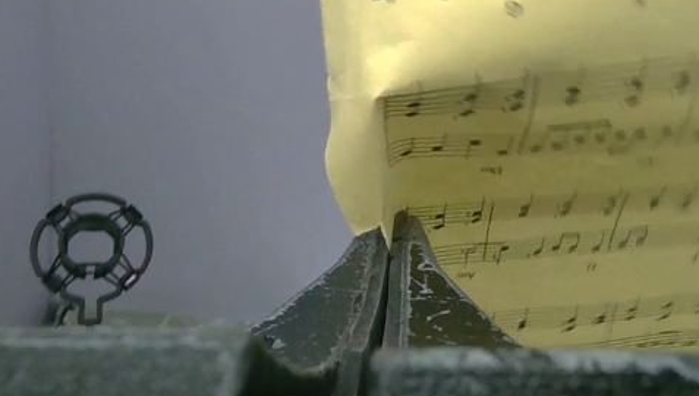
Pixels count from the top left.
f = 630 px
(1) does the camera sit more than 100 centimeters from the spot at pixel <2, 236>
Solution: No
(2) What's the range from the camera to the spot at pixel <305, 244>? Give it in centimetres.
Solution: 85 centimeters
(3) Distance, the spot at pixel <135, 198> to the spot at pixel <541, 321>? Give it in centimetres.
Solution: 73 centimeters
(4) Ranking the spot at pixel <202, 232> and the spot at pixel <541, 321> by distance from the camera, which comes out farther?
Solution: The spot at pixel <202, 232>
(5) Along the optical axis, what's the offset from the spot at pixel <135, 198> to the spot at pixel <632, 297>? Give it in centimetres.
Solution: -66 centimeters
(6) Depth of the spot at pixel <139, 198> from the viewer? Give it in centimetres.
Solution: 82 centimeters
